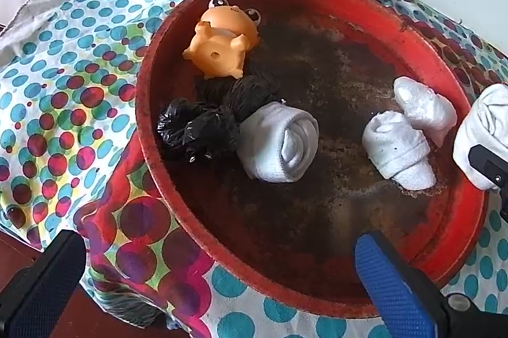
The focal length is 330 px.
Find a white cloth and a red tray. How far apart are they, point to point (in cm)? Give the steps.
White cloth: at (277, 149), depth: about 20.4 cm
Red tray: at (333, 47), depth: about 32.2 cm
Gap across the image: about 13.2 cm
Depth gap = 32.2 - 20.4 = 11.8 cm
Straight-line distance = sqrt(gap across the image^2 + depth gap^2) = sqrt(13.2^2 + 11.8^2) = 17.7 cm
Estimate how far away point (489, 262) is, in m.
0.23
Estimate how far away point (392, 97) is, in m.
0.30
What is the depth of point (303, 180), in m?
0.24
